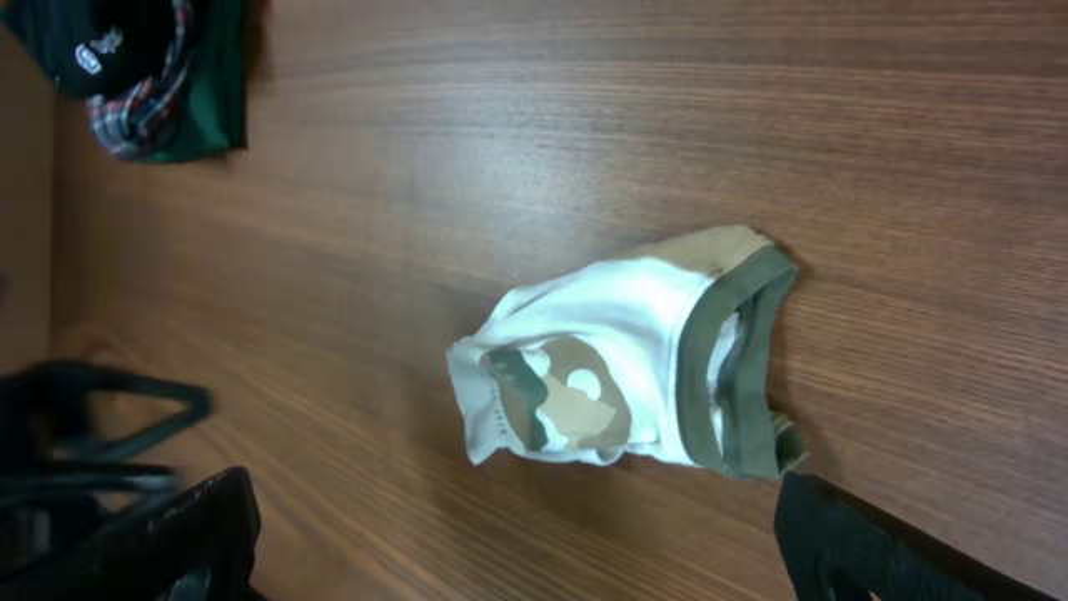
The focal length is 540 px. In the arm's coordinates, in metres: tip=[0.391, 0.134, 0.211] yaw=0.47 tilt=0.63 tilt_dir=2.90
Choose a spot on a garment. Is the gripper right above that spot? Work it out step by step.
Garment: at (609, 368)
Spot straight below the gripper: (721, 360)
Gap right in the picture ≈ -0.051 m
Gap up in the picture ≈ -0.006 m
Picture right, in the arm's axes = (cos(yaw), sin(yaw)) = (cos(0.47), sin(0.47)) = (0.892, 0.453)
Picture up, in the arm's axes = (-sin(yaw), cos(yaw)) = (-0.453, 0.892)
Move = gap right × picture right + gap up × picture up = -0.051 × (0.892, 0.453) + (-0.006) × (-0.453, 0.892) = (-0.043, -0.028) m
Target = tip + move = (0.391, 0.134) + (-0.043, -0.028) = (0.348, 0.106) m
Distance to move = √((-0.043)² + (-0.028)²) = 0.051 m
Lined up (within 0.02 m)? 0.051 ≥ 0.02, so no
